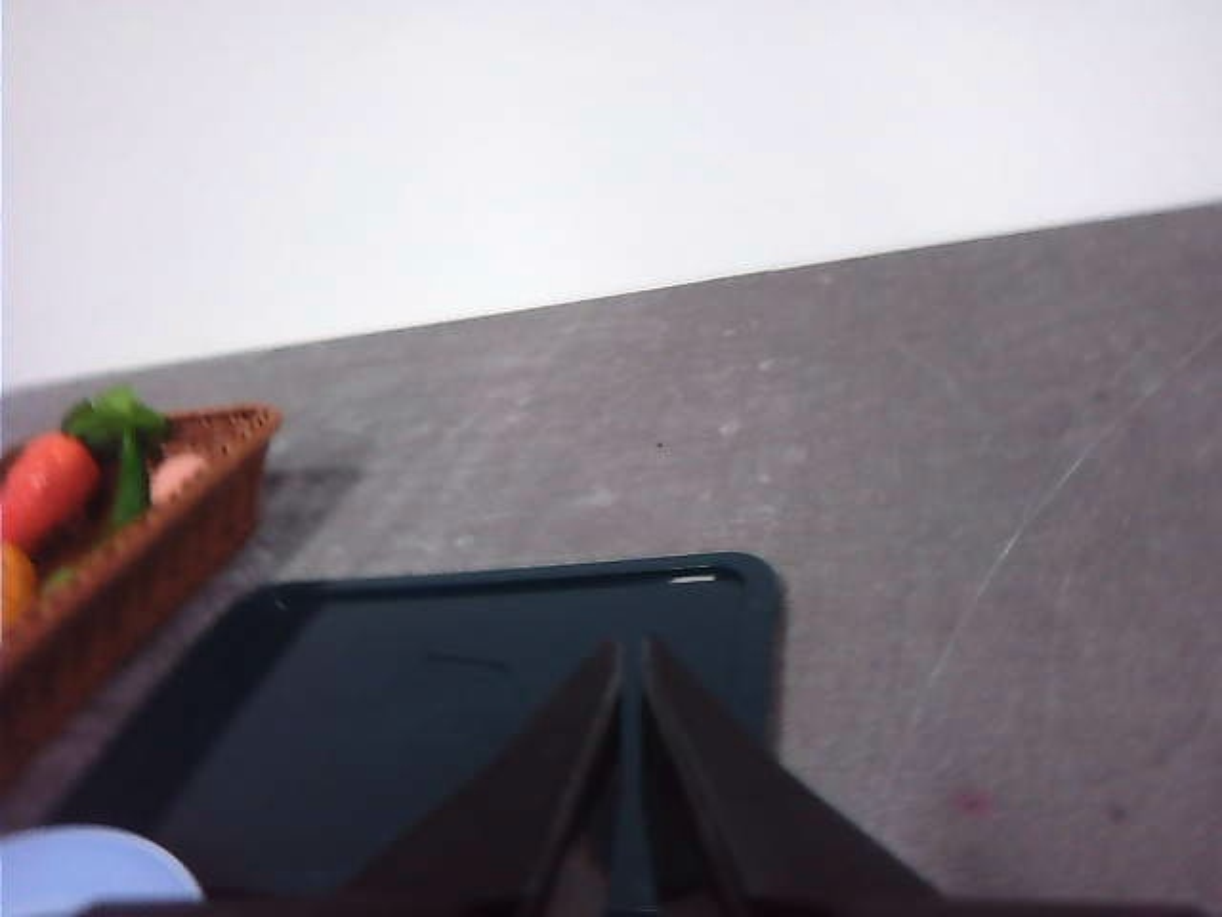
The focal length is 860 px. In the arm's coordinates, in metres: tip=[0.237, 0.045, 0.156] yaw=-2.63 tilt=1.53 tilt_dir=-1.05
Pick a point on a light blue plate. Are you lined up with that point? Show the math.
Light blue plate: at (88, 872)
Spot straight below the gripper: below the image
Offset right in the image ≈ -0.214 m
Offset up in the image ≈ 0.102 m
Image right, in the arm's axes = (cos(yaw), sin(yaw)) = (cos(-2.63), sin(-2.63)) = (-0.872, -0.490)
Image up, in the arm's axes = (-sin(yaw), cos(yaw)) = (0.490, -0.872)
Move = offset right · image right + offset up · image up = -0.214 · (-0.872, -0.490) + 0.102 · (0.490, -0.872) = (0.237, 0.016) m
Goal = tip + move = (0.237, 0.045) + (0.237, 0.016) = (0.474, 0.061) m
Length of the move = √(0.237² + 0.016²) = 0.238 m
Lined up (within 0.02 m)? 0.238 ≥ 0.02, so no
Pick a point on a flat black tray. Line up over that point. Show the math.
Flat black tray: at (440, 715)
Spot straight below the gripper: below the image
Offset right in the image ≈ -0.109 m
Offset up in the image ≈ 0.160 m
Image right, in the arm's axes = (cos(yaw), sin(yaw)) = (cos(-2.63), sin(-2.63)) = (-0.872, -0.490)
Image up, in the arm's axes = (-sin(yaw), cos(yaw)) = (0.490, -0.872)
Move = offset right · image right + offset up · image up = -0.109 · (-0.872, -0.490) + 0.160 · (0.490, -0.872) = (0.173, -0.086) m
Goal = tip + move = (0.237, 0.045) + (0.173, -0.086) = (0.410, -0.041) m
Length of the move = √(0.173² + (-0.086)²) = 0.193 m
Lined up already (within 0.02 m)? 0.193 ≥ 0.02, so no
